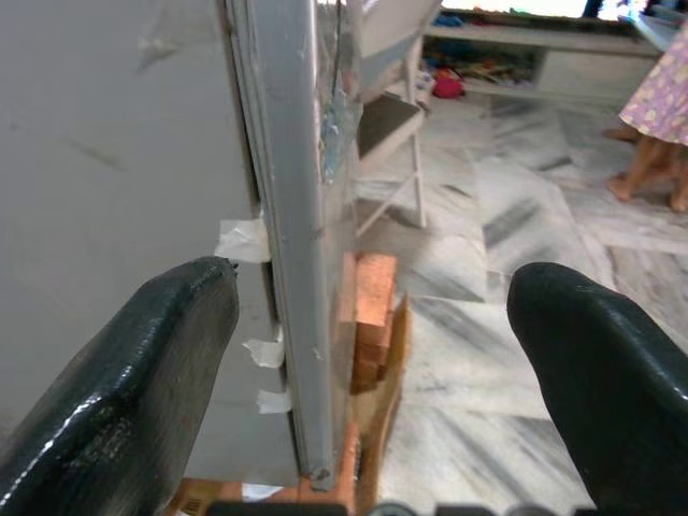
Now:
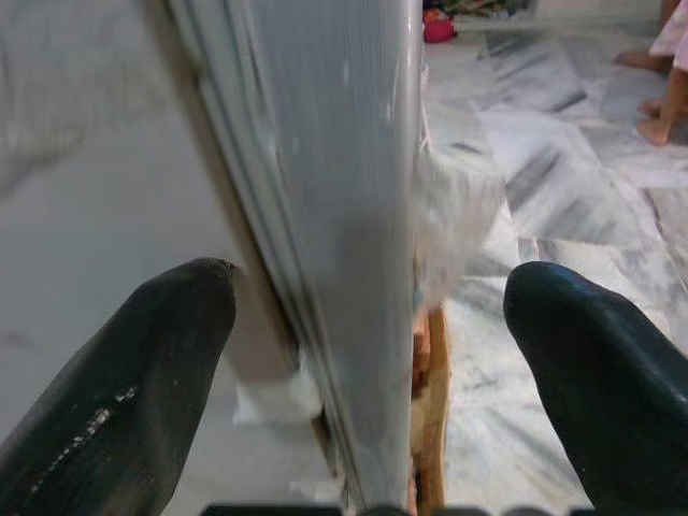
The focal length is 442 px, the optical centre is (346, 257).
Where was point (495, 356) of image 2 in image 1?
[449, 366]
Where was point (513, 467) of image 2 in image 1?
[448, 460]
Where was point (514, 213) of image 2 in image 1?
[488, 250]
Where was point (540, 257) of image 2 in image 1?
[503, 289]
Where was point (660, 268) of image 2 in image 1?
hidden
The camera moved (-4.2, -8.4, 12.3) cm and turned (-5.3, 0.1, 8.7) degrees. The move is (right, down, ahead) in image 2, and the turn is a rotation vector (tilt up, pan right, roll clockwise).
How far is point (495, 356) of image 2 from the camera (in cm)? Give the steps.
Match in image 1: (449, 366)
Lens distortion: small
Without the rotation = (449, 366) rotated by (5.3, -0.1, -8.7) degrees = (458, 307)
Shift in y = 307 - 356 = -49 px
Pixels from centre = 307 - 257 = 50 px
Depth = (focal length * move down - pixels from centre * move ahead) / shift = (442 * (-8.4) - 50 * 12.3) / (-49) = (-3712.8 - 615) / (-49) = -4327.8 / (-49) = 88.3 cm
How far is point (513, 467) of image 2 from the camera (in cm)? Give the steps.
Match in image 1: (448, 460)
Lens distortion: small
Without the rotation = (448, 460) rotated by (5.3, -0.1, -8.7) degrees = (469, 396)
Shift in y = 396 - 467 = -71 px
Pixels from centre = 396 - 257 = 139 px
Depth = (focal length * move down - pixels from centre * move ahead) / shift = (442 * (-8.4) - 139 * 12.3) / (-71) = (-3712.8 - 1709.7) / (-71) = -5422.5 / (-71) = 76.4 cm
